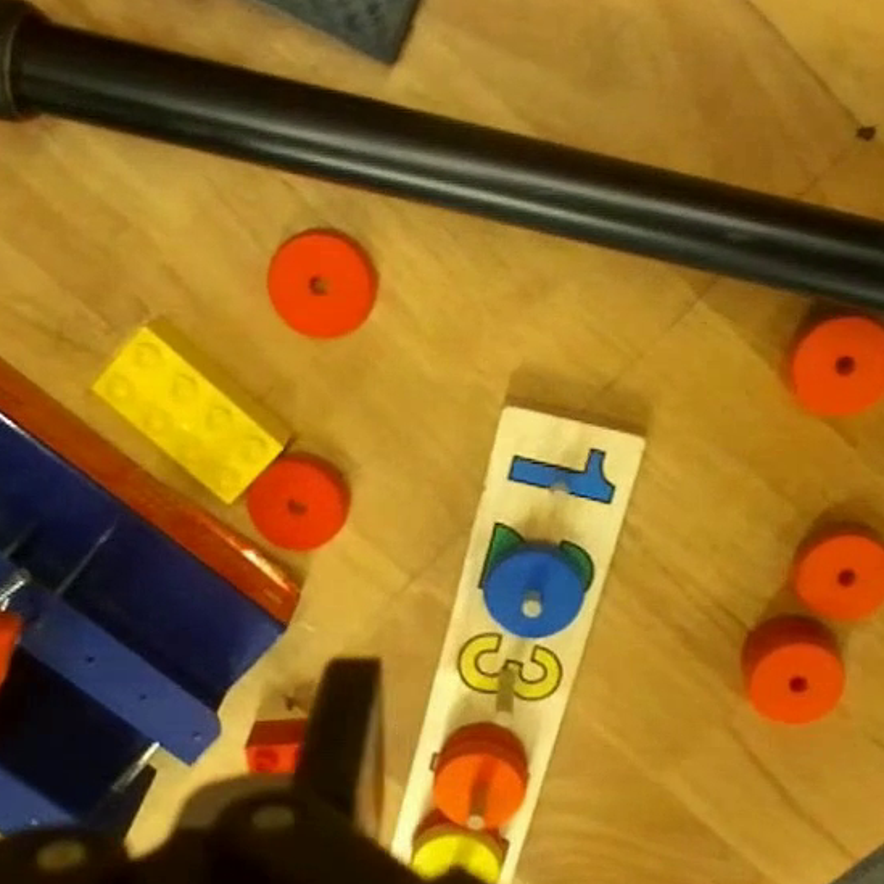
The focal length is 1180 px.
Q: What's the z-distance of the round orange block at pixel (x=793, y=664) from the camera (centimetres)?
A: Somewhere near 45 centimetres.
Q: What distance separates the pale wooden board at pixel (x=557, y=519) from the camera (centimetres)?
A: Around 44 centimetres.
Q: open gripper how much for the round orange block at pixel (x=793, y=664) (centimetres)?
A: 4 centimetres wide.
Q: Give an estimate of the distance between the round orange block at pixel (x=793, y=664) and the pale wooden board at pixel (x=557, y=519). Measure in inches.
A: It's about 4 inches.
